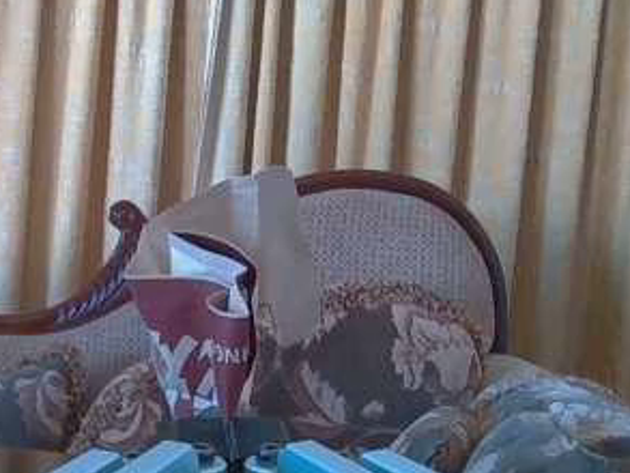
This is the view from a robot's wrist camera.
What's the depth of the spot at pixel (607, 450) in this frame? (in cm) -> The spot at pixel (607, 450) sits about 113.5 cm away.
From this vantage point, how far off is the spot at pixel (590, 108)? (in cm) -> Estimated at 239.2 cm.
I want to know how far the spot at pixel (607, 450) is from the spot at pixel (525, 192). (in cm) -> approx 132.0 cm
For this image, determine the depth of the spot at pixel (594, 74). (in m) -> Depth: 2.390 m.
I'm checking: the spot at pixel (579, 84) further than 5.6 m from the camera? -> no
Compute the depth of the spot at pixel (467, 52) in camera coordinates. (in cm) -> Approximately 235.0 cm.
